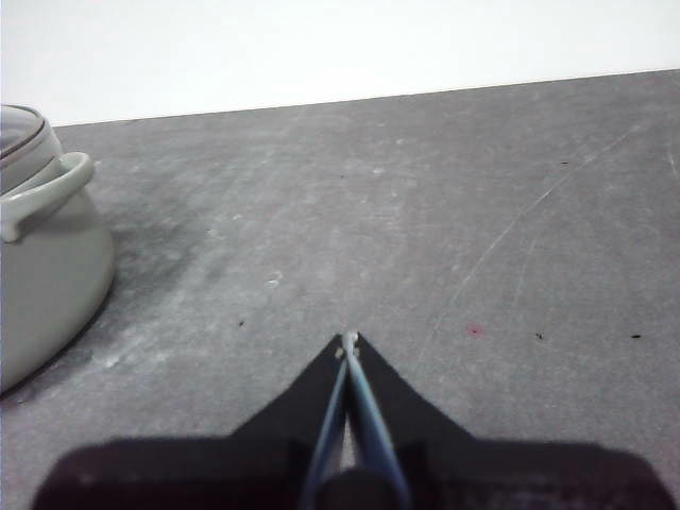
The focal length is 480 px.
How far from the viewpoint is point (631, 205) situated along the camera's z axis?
392 mm

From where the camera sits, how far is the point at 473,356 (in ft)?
0.925

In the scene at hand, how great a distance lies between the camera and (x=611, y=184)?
425 millimetres

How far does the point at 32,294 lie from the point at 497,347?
0.920 feet

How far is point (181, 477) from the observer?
2.05 inches

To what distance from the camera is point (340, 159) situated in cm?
56.3

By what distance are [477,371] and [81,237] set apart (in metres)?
0.272

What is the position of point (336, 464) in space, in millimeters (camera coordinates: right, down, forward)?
(-3, 47, 106)

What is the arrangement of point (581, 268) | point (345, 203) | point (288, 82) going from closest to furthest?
point (581, 268) → point (345, 203) → point (288, 82)

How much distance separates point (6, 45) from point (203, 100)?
345 mm

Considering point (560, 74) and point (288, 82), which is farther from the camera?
point (288, 82)

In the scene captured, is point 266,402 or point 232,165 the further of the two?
point 232,165

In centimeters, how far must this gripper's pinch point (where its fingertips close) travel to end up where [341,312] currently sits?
19.8

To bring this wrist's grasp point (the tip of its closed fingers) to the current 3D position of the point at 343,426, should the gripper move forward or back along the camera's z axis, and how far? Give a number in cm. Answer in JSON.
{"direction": "back", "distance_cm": 2.0}

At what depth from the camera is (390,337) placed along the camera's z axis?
1.002 ft

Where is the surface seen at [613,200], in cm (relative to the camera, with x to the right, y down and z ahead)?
(22.1, -4.5, 40.2)

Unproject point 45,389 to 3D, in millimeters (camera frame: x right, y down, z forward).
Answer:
(-195, 88, 309)

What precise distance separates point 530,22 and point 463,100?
0.440 feet

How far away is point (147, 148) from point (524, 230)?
1.809 feet

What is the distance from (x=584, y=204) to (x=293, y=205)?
265 mm

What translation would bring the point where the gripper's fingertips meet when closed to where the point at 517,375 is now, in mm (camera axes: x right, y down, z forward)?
(94, 42, 133)

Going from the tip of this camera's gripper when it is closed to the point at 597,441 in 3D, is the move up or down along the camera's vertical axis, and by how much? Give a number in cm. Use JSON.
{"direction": "down", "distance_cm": 6.3}

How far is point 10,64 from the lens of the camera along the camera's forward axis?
824mm

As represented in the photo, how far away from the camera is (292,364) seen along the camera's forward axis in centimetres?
29.7

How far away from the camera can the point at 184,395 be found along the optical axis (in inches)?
11.37

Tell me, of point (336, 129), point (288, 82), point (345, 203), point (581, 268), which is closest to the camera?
point (581, 268)

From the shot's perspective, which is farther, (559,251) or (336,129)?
(336,129)
